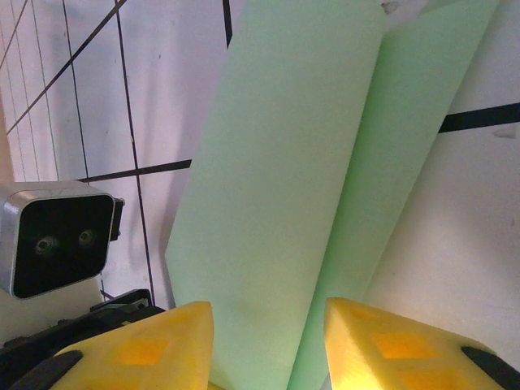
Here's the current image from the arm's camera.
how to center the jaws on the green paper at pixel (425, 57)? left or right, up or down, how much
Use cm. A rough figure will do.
Right by 4 cm, up by 7 cm

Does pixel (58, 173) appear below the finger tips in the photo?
No

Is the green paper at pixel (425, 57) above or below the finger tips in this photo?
Above

